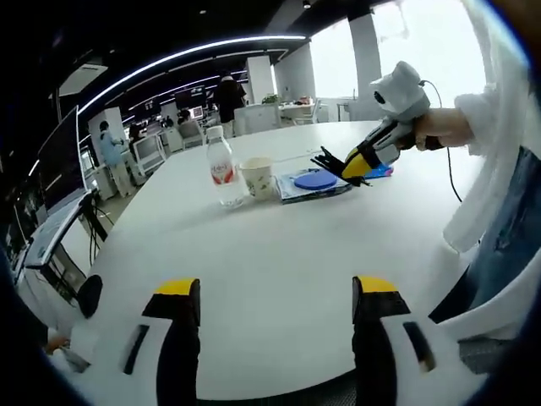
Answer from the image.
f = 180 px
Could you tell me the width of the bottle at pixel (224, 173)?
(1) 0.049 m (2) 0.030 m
(1) 0.049 m
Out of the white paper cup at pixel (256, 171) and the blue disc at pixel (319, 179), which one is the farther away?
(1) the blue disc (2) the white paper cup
(1) the blue disc
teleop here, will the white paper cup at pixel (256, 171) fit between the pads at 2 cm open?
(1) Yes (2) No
(2) No
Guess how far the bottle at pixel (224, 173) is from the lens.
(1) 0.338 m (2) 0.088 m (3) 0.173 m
(1) 0.338 m
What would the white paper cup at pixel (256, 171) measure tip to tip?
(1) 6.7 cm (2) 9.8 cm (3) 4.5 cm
(2) 9.8 cm
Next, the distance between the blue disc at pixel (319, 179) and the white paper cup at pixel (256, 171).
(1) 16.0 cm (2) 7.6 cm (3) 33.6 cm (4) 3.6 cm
(1) 16.0 cm
